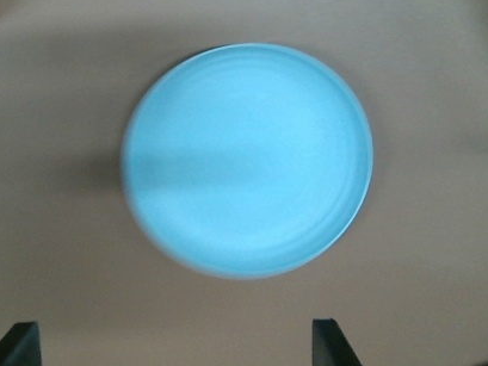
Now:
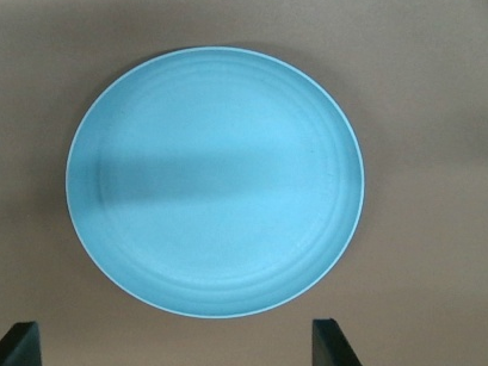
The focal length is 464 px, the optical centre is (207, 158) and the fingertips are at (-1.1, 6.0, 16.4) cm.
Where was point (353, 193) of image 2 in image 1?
[361, 172]
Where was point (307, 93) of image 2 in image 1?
[327, 86]
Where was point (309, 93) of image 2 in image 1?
[329, 86]
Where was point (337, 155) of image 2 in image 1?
[349, 140]
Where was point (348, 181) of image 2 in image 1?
[358, 162]
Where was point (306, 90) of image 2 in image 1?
[326, 83]
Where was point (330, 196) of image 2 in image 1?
[341, 174]
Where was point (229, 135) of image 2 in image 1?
[260, 120]
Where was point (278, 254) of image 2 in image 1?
[295, 224]
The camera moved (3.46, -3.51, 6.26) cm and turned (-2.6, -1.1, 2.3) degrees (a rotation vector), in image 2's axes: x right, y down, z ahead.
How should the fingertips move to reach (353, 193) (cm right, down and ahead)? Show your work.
In image 1: (361, 172)
Lens distortion: small
Corrected for the turn = (361, 172) rotated by (2.6, 1.1, -2.3) degrees = (371, 145)
Shift in y = 145 - 193 = -48 px
Pixels from centre = 145 - 158 = -13 px
Depth = (focal length · move down - pixels from centre · move ahead) / shift = (464 · (-3.51) - (-13) · 6.26) / (-48) = (-1628.64 - (-81.38)) / (-48) = -1547.26 / (-48) = 32.2 cm
Right of the camera = (x - centre x) · depth / focal length = (353 - 207) · 32.2 / 464 = 10.1 cm
Down from the camera = (y - centre y) · depth / focal length = (193 - 158) · 32.2 / 464 = 2.4 cm
Offset = (right, down, depth) - fingertips = (10.1, 2.4, 32.2) - (-1.1, 6.0, 16.4) = (11.2, -3.6, 15.8) cm
Is that point where the fingertips would close? no
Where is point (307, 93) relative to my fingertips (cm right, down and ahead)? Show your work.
In image 1: (327, 86)
Lens distortion: small
Corrected for the turn = (327, 86) rotated by (2.6, 1.1, -2.3) degrees = (334, 59)
Shift in y = 59 - 93 = -34 px
Pixels from centre = 59 - 158 = -99 px
Depth = (focal length · move down - pixels from centre · move ahead) / shift = (464 · (-3.51) - (-99) · 6.26) / (-34) = (-1628.64 - (-619.74)) / (-34) = -1008.9 / (-34) = 29.7 cm
Right of the camera = (x - centre x) · depth / focal length = (307 - 207) · 29.7 / 464 = 6.4 cm
Down from the camera = (y - centre y) · depth / focal length = (93 - 158) · 29.7 / 464 = -4.2 cm
Offset = (right, down, depth) - fingertips = (6.4, -4.2, 29.7) - (-1.1, 6.0, 16.4) = (7.5, -10.2, 13.3) cm
Is that point where the fingertips would close? no
